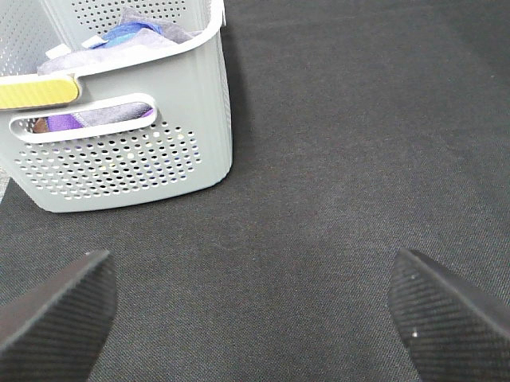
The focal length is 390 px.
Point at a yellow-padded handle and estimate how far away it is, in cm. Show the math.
Position in the image: (41, 91)
Edge pixels: (39, 76), (40, 107)
Size in pixels = √((40 - 39)² + (107 - 76)²) = 31 px
Physical size ≈ 2.3 cm
Depth = focal length · physical size / size in pixels = 390 · 2.3 / 31 = 28.9 cm
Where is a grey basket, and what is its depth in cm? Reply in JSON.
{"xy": [120, 151], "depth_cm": 35.5}
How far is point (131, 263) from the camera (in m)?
0.39
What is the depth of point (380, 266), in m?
0.37
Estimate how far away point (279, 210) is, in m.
0.41
